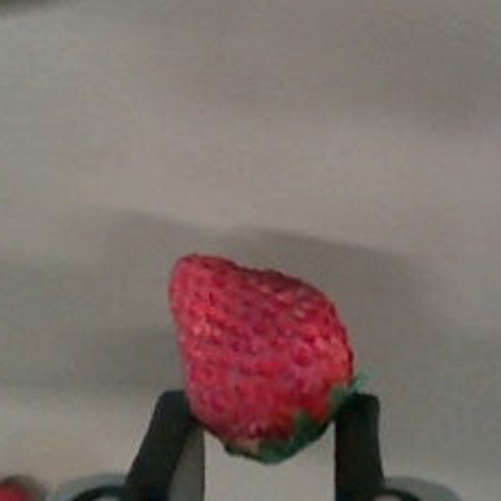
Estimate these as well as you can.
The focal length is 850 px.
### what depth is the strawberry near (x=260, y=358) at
Roughly 15.6cm.

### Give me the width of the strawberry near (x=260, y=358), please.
Roughly 3.2cm.

